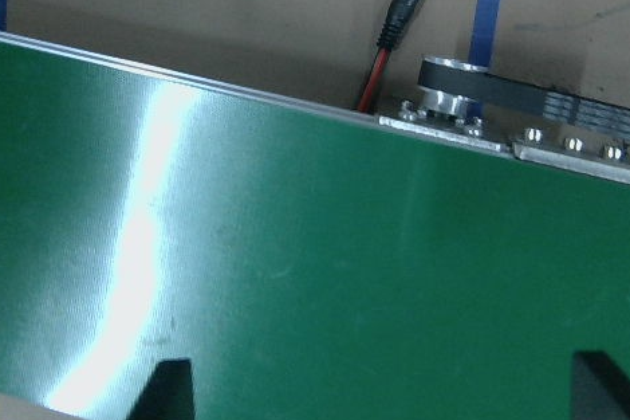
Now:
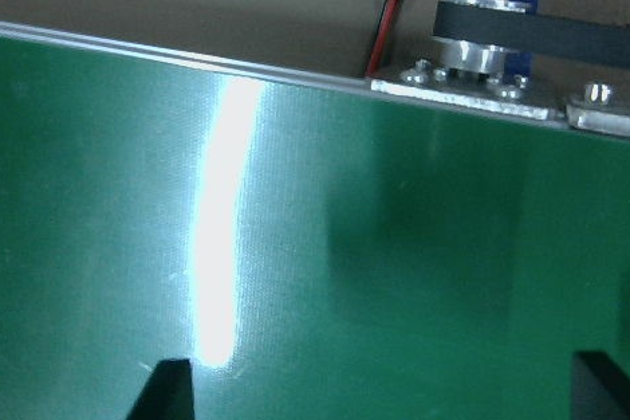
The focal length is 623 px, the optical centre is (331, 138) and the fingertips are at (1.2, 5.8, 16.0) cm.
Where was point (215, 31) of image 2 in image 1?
[236, 64]
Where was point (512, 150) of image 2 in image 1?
[472, 172]
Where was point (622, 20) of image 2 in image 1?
[549, 81]
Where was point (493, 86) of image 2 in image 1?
[461, 125]
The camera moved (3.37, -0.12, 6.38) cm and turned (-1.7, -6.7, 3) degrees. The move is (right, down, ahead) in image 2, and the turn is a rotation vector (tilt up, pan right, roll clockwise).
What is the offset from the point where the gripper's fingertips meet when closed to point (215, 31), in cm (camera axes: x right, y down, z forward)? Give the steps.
Same point in image 1: (236, 64)
Lens distortion: small
With the camera's turn undone = (236, 64) rotated by (1.7, 6.7, -3) degrees = (305, 49)
Disparity in x = 305 - 215 = 90 px
Pixels from centre = 305 - 331 = -26 px
Depth = (focal length · move right - pixels from centre · move ahead) / disparity = (623 · 3.37 - (-26) · 6.38) / 90 = (2099.51 - (-165.88)) / 90 = 2265.39 / 90 = 25.2 cm
Right of the camera = (x - centre x) · depth / focal length = (215 - 331) · 25.2 / 623 = -4.7 cm
Down from the camera = (y - centre y) · depth / focal length = (31 - 138) · 25.2 / 623 = -4.3 cm
From the fingertips = (right, down, depth) - fingertips = (-4.7, -4.3, 25.2) - (1.2, 5.8, 16.0) = (-5.9, -10.1, 9.2) cm
If I closed now, would that point be between the fingertips? no
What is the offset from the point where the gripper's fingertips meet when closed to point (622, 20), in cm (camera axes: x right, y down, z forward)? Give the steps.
Same point in image 1: (549, 81)
Lens distortion: small
With the camera's turn undone = (549, 81) rotated by (1.7, 6.7, -3) degrees = (632, 45)
Disparity in y = 45 - 20 = 25 px
Pixels from centre = 45 - 138 = -93 px
Depth = (focal length · move down - pixels from centre · move ahead) / disparity = (623 · (-0.12) - (-93) · 6.38) / 25 = (-74.76 - (-593.34)) / 25 = 518.58 / 25 = 20.7 cm
Right of the camera = (x - centre x) · depth / focal length = (622 - 331) · 20.7 / 623 = 9.7 cm
Down from the camera = (y - centre y) · depth / focal length = (20 - 138) · 20.7 / 623 = -3.9 cm
From the fingertips = (right, down, depth) - fingertips = (9.7, -3.9, 20.7) - (1.2, 5.8, 16.0) = (8.5, -9.7, 4.7) cm
If I closed now, would that point be between the fingertips? no
